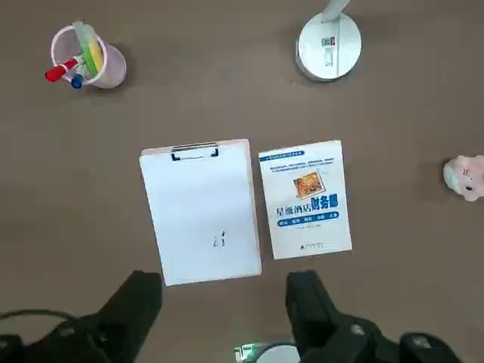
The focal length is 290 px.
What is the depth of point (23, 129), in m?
0.59
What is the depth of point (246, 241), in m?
0.65
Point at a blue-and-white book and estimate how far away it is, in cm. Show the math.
Location: (306, 198)
Edge pixels: (299, 146), (314, 255)
Size in the image = sqrt((314 - 299)^2 + (255 - 146)^2) = 110 px
Physical size ≈ 24.5 cm
Depth = focal length * physical size / size in the image = 290 * 24.5 / 110 = 64.6 cm
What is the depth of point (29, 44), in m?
0.56
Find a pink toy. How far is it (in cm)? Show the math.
Location: (463, 176)
Edge pixels: (463, 156), (463, 197)
Size in the image = 197 - 156 = 41 px
Physical size ≈ 8.4 cm
Depth = focal length * physical size / size in the image = 290 * 8.4 / 41 = 59.4 cm
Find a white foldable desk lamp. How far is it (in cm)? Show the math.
Location: (327, 45)
Edge pixels: (297, 40), (361, 40)
Size in the image = 361 - 297 = 64 px
Physical size ≈ 11.7 cm
Depth = focal length * physical size / size in the image = 290 * 11.7 / 64 = 53.0 cm
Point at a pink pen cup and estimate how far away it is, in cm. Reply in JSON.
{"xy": [87, 61], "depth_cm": 49.0}
